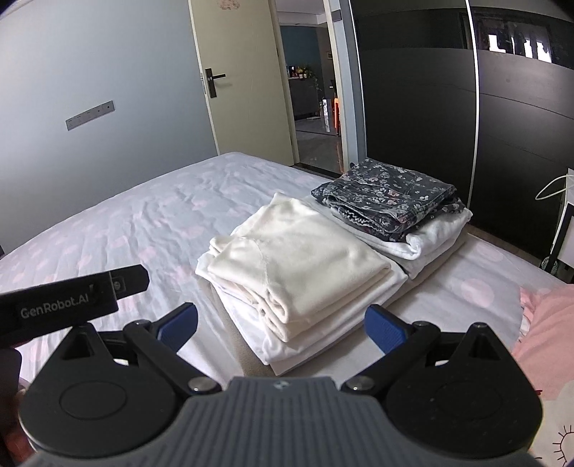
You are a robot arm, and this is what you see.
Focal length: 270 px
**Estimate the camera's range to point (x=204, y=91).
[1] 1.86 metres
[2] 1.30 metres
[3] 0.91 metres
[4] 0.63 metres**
1

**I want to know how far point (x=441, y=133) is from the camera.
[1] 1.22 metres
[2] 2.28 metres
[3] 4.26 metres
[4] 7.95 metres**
1

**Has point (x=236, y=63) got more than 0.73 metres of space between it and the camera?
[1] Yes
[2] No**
1

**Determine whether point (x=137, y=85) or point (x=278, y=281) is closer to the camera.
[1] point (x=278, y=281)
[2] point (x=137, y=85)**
1

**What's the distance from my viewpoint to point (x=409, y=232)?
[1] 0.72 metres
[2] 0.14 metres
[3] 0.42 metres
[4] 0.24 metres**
3

